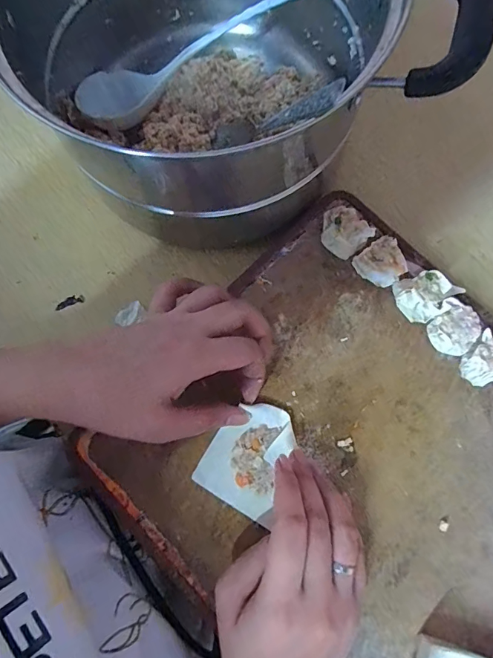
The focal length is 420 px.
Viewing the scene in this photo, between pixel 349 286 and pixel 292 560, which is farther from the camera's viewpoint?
pixel 349 286

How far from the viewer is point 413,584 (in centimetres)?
28.0

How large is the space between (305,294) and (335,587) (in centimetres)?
19.7

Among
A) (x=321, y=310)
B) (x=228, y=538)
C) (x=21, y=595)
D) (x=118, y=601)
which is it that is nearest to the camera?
(x=21, y=595)

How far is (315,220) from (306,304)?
0.073 metres

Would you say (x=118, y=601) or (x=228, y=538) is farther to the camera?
(x=228, y=538)

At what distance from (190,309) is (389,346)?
0.507 feet

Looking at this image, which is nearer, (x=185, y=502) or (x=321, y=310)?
(x=185, y=502)

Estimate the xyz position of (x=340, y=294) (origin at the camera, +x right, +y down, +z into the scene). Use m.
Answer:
(0.074, -0.027, 0.329)

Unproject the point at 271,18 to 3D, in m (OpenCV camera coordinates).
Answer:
(0.023, -0.282, 0.379)

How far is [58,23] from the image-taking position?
32.2 cm

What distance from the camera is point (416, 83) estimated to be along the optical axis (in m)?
0.230

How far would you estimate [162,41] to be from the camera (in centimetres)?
40.1

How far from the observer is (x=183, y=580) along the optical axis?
0.936 feet

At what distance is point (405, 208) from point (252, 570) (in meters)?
0.309

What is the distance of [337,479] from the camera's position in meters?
0.297

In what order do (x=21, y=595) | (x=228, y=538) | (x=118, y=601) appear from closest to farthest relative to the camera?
(x=21, y=595) < (x=118, y=601) < (x=228, y=538)

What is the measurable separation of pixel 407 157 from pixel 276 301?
18.4cm

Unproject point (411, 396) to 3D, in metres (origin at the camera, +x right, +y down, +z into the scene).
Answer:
(0.123, 0.050, 0.310)

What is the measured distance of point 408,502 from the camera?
0.294m

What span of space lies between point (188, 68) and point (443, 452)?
0.350m

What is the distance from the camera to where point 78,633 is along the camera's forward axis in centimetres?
21.3

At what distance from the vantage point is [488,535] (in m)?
0.289
